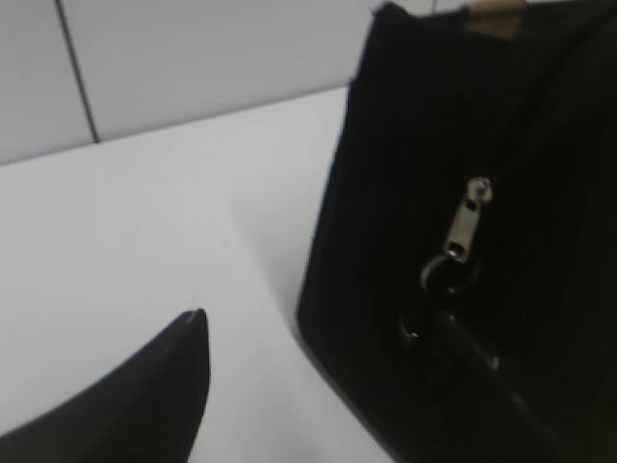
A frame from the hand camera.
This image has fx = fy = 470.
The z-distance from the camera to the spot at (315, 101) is 53 cm.
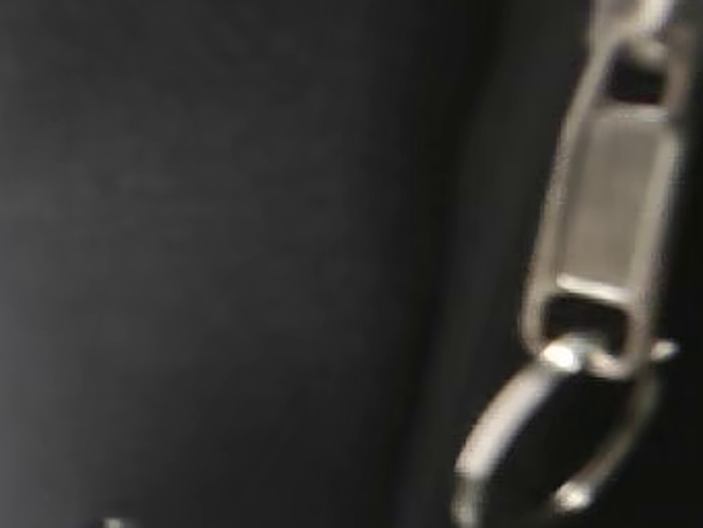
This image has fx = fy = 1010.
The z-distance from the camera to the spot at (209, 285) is 12 cm.
